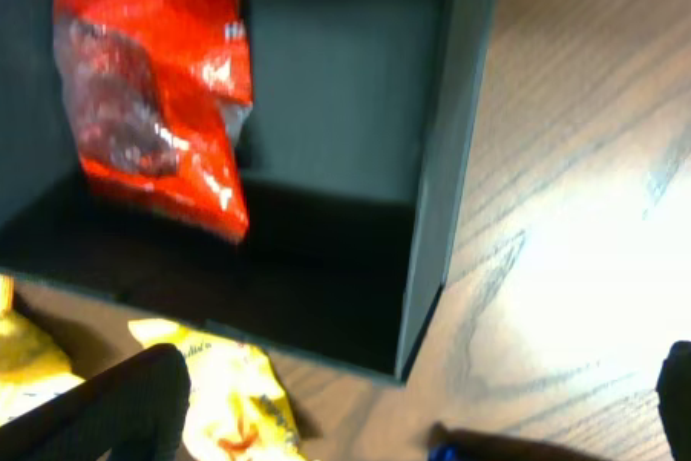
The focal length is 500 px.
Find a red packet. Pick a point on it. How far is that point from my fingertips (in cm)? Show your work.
Where the fingertips would meet: at (415, 382), depth ~ 9.5 cm
Red packet: at (153, 80), depth ~ 21.2 cm
Ahead = object depth - fingertip depth = 21.2 - 9.5 = 11.7 cm
Right of the fingertips ~ -11.2 cm
Down from the fingertips ~ -8.6 cm
Distance = sqrt(ahead**2 + right**2 + down**2) = sqrt(11.7**2 + (-11.2)**2 + (-8.6)**2) = 18.3 cm
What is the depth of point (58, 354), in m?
0.303
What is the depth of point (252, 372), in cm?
28.1
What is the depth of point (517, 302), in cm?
23.9
